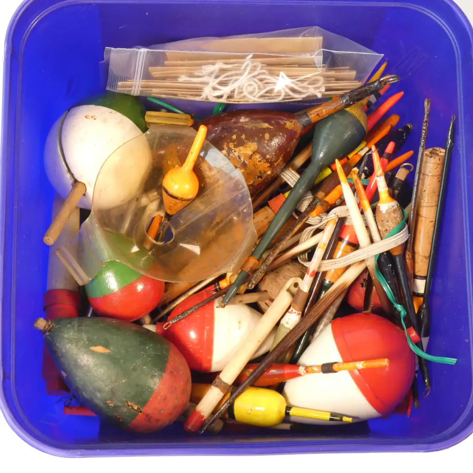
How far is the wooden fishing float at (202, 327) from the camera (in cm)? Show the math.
Edge pixels: (144, 326), (274, 334)
Actual size ≈ 6.7 cm
Size in pixels = sqrt((274 - 144)^2 + (334 - 326)^2) = 130 px
Focal length ≈ 1270 px
Depth = focal length * actual size / size in pixels = 1270 * 6.7 / 130 = 65.5 cm
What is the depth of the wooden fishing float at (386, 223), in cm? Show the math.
Edge pixels: (373, 147), (429, 389)
Actual size ≈ 12.6 cm
Size in pixels = sqrt((429 - 373)^2 + (389 - 147)^2) = 248 px
Depth = focal length * actual size / size in pixels = 1270 * 12.6 / 248 = 64.5 cm
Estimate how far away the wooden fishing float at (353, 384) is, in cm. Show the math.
Edge pixels: (285, 383), (412, 383)
Actual size ≈ 6.5 cm
Size in pixels = 412 - 285 = 127 px
Depth = focal length * actual size / size in pixels = 1270 * 6.5 / 127 = 65.0 cm
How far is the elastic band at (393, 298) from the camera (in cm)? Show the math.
Edge pixels: (404, 214), (456, 363)
Actual size ≈ 8.0 cm
Size in pixels = sqrt((456 - 404)^2 + (363 - 214)^2) = 158 px
Depth = focal length * actual size / size in pixels = 1270 * 8.0 / 158 = 64.3 cm
